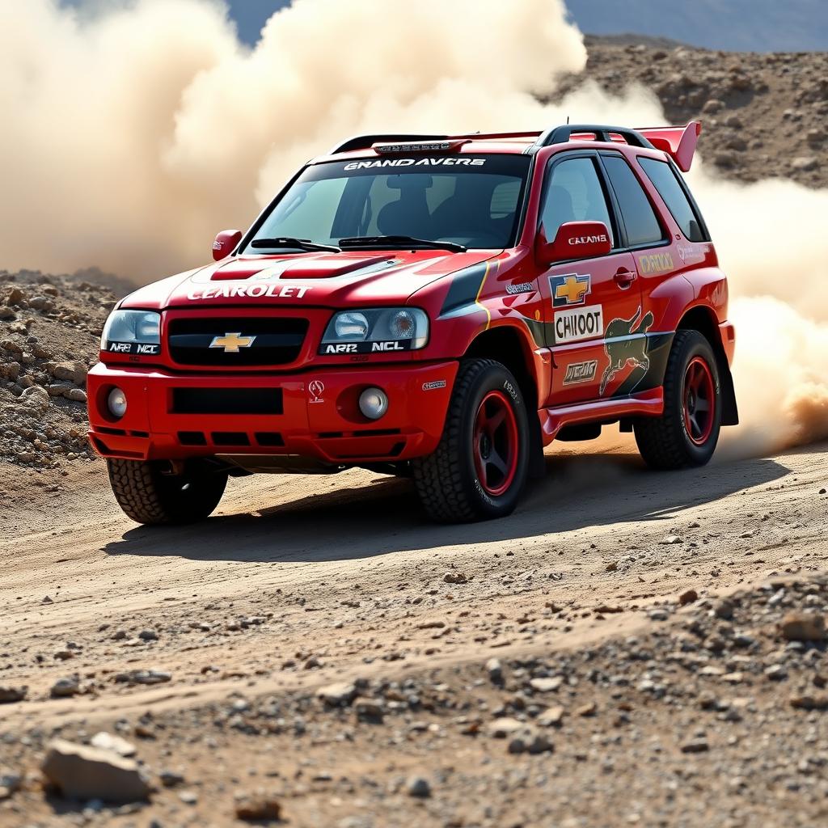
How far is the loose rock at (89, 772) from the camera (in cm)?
795.7
